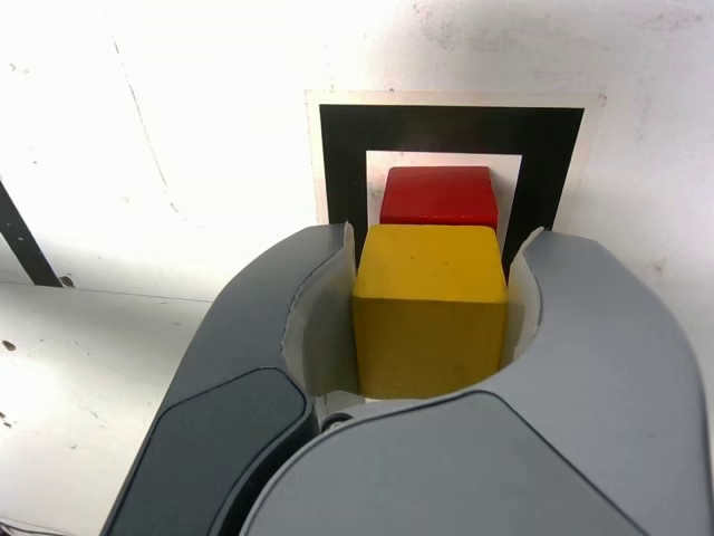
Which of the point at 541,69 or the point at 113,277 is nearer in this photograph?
the point at 541,69

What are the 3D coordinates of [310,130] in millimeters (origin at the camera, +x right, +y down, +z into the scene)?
(-17, -56, 176)

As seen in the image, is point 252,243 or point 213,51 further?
point 252,243

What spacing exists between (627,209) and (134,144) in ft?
0.693

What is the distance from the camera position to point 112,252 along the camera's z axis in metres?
0.236

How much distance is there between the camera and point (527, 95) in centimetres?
15.5

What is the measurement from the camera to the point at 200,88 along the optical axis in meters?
0.173

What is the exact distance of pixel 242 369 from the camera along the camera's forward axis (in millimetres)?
76

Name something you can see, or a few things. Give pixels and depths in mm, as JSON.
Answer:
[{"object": "yellow cube", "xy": [430, 307], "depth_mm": 107}]

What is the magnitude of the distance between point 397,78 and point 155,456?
0.469 ft

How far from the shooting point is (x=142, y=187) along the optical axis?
20.6 cm

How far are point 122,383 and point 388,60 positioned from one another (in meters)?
0.288

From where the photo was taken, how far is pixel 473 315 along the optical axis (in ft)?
0.347

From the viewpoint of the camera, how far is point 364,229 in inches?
7.88

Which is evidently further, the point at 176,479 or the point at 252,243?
the point at 252,243

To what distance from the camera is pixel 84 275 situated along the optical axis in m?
0.251

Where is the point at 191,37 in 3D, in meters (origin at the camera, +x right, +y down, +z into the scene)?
(-0.061, -0.087, 0.162)

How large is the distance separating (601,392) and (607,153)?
132mm
